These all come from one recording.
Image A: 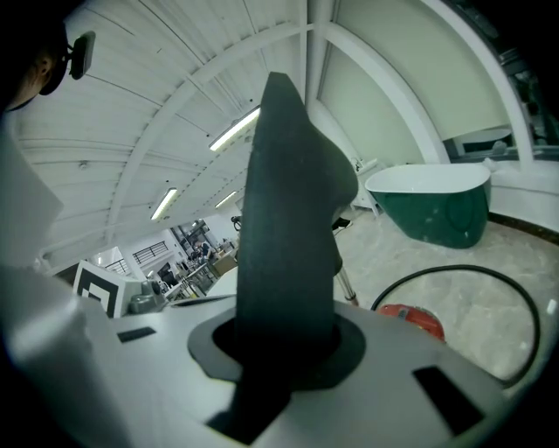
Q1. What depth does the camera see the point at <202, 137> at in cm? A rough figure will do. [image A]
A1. 196 centimeters.

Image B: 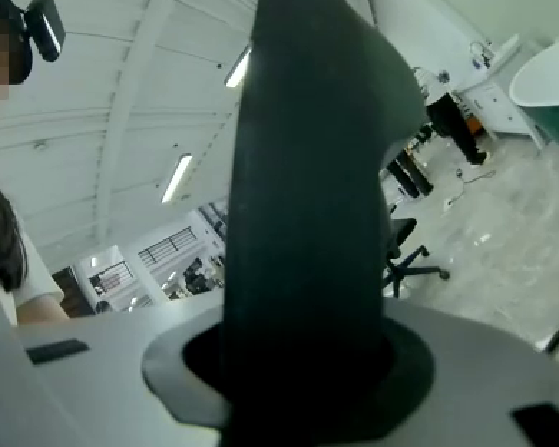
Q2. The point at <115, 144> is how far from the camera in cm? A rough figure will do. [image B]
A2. 187 centimeters.

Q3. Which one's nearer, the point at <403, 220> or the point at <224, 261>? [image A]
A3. The point at <403, 220>.

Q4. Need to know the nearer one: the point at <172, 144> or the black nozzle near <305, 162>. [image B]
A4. The black nozzle near <305, 162>.

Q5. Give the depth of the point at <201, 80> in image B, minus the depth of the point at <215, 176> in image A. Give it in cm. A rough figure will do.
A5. -141 centimeters.

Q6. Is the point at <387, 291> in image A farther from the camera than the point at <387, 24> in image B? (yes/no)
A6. No.

